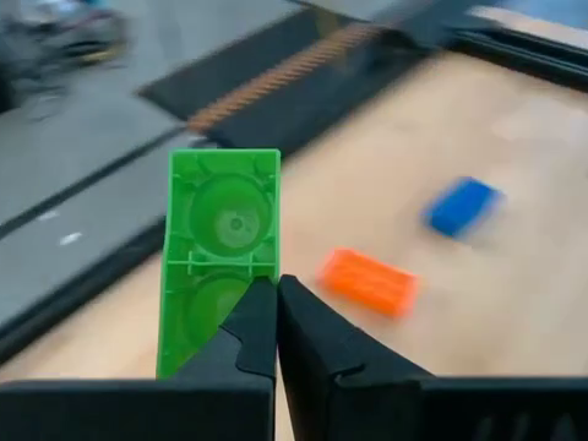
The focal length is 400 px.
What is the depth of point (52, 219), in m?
1.532
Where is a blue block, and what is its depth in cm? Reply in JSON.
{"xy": [469, 197], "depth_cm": 35.8}
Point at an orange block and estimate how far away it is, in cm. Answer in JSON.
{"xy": [371, 282], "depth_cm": 30.7}
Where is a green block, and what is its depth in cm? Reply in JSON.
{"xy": [221, 249], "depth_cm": 10.8}
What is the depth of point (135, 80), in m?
2.177
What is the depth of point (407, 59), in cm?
52.6
